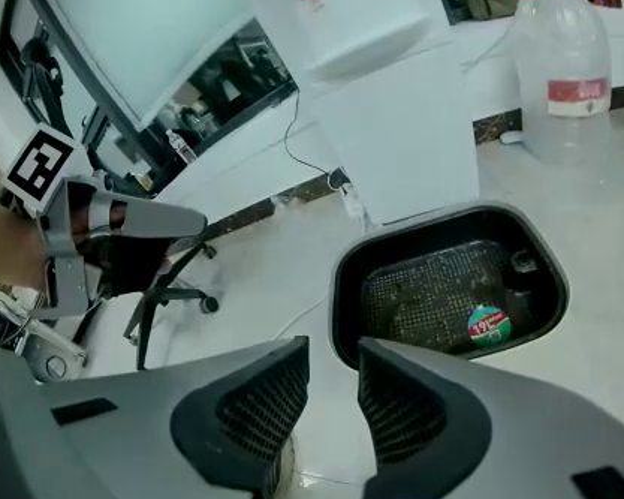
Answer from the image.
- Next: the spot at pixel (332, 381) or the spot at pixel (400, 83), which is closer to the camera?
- the spot at pixel (400, 83)
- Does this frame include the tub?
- yes
